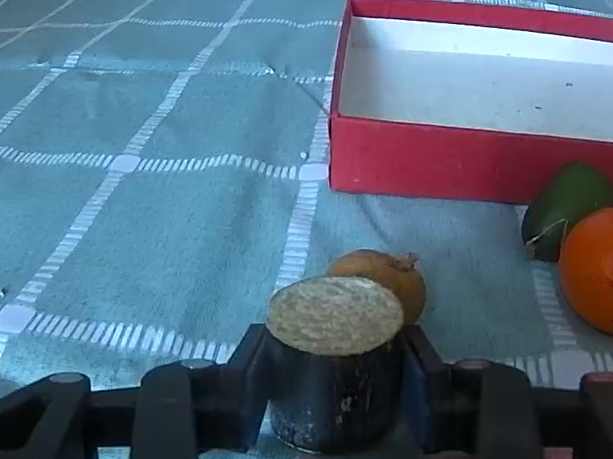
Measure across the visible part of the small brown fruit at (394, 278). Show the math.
Actual size ≈ 2.6 cm
Endpoints: (352, 252), (425, 298)
Size in pixels = √((425 - 352)² + (298 - 252)²) = 86 px
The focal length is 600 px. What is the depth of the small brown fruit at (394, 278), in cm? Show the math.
Depth = focal length × actual size / size in pixels = 600 × 2.6 / 86 = 18.1 cm
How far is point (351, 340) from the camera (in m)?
0.123
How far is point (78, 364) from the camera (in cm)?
16.3
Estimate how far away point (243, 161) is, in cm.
26.5
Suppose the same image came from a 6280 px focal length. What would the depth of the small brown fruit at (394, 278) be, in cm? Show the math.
Depth = focal length × actual size / size in pixels = 6280 × 2.6 / 86 = 189.9 cm
